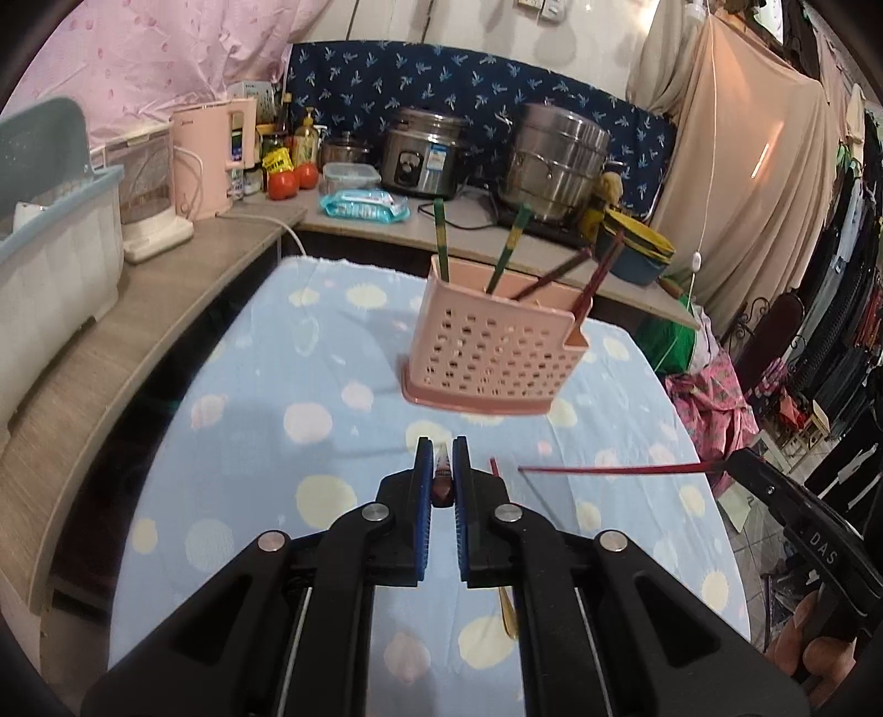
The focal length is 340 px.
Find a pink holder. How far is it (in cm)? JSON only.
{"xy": [495, 354], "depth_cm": 32.8}
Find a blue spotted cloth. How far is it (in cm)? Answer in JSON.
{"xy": [290, 427], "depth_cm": 30.0}
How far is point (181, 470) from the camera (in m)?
0.230
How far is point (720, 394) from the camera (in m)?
0.857
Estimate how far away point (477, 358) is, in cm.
33.3
